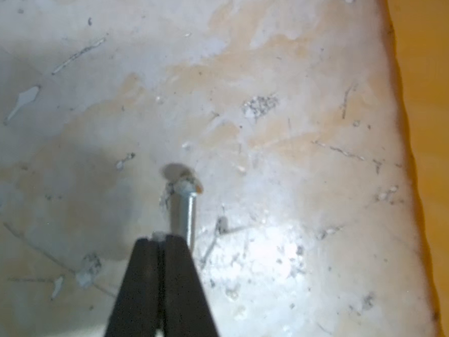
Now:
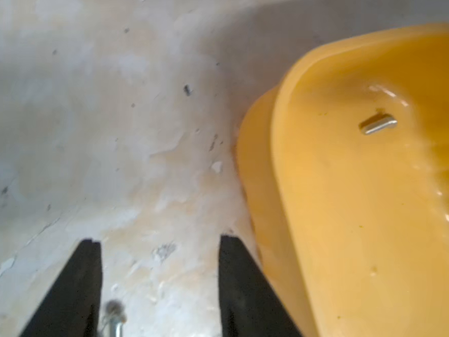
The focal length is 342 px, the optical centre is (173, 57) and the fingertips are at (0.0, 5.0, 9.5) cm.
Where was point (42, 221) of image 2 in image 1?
[79, 41]
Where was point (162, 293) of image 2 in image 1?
[254, 162]
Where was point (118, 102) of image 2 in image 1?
out of view
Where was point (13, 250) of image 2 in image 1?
[37, 77]
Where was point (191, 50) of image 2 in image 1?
out of view
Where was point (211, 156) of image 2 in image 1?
out of view
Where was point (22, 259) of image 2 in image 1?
[49, 91]
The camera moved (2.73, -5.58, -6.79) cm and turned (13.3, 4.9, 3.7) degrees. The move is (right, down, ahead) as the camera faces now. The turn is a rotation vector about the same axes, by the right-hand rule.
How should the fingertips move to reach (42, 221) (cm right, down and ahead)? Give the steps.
Same point in image 1: (79, 41)
Lens distortion: small, but non-square pixels can throw off triangulation
Depth by eye: about 17.5 cm
Right of the camera: about -6.7 cm
Down from the camera: about 7.9 cm
From the fingertips = (right, down, depth) - fingertips = (-6.7, 7.9, 17.5) - (0.0, 5.0, 9.5) = (-6.7, 2.9, 8.0) cm
Between the fingers? no
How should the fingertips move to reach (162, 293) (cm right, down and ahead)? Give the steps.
Same point in image 1: (254, 162)
Lens distortion: small
With the camera's turn undone = (254, 162) rotated by (-13.3, -4.9, -3.7) degrees = (240, 249)
Disparity in x = 240 - 162 = 78 px
Pixels from centre = 240 - 173 = 67 px
Depth = (focal length * move right - pixels from centre * move ahead) / disparity = (342 * 2.73 - 67 * (-6.79)) / 78 = (933.66 - (-454.93)) / 78 = 1388.59 / 78 = 17.8 cm
Right of the camera: about -0.6 cm
Down from the camera: about 11.5 cm
From the fingertips = (right, down, depth) - fingertips = (-0.6, 11.5, 17.8) - (0.0, 5.0, 9.5) = (-0.6, 6.5, 8.3) cm
Between the fingers? no
